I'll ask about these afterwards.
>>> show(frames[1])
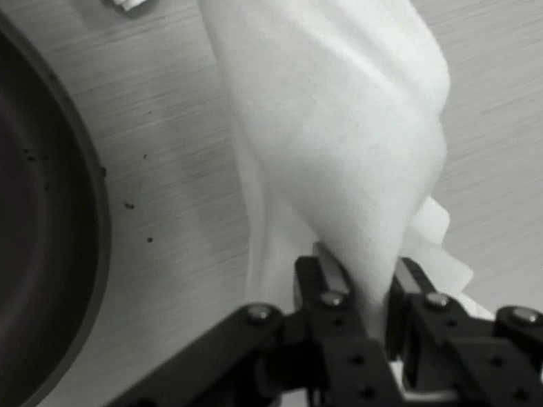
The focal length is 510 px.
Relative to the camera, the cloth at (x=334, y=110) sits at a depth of fifteen centimetres.
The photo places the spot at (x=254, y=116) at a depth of fifteen centimetres.
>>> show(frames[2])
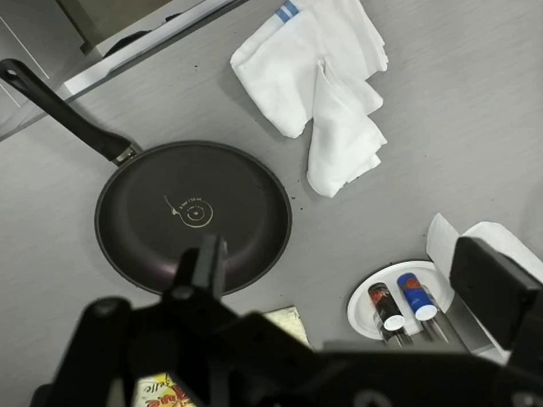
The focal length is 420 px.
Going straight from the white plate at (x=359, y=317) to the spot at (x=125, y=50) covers sixty-seven centimetres.
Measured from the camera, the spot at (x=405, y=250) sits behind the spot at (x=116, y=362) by seventy-four centimetres.
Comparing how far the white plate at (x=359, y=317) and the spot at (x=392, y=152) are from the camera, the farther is the white plate at (x=359, y=317).
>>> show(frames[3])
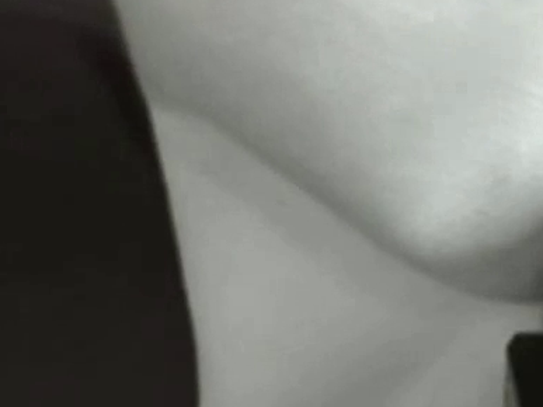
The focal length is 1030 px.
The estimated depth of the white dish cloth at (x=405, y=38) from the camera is fourteen centimetres.
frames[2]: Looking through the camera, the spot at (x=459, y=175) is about seventy-five centimetres away.
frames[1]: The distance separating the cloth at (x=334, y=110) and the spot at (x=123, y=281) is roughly twenty-four centimetres.
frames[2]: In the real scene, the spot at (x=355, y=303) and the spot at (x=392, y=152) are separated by thirty-three centimetres, point to point.
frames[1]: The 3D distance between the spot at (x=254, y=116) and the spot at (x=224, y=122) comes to eighteen centimetres.
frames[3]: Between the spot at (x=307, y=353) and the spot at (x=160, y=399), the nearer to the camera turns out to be the spot at (x=307, y=353).
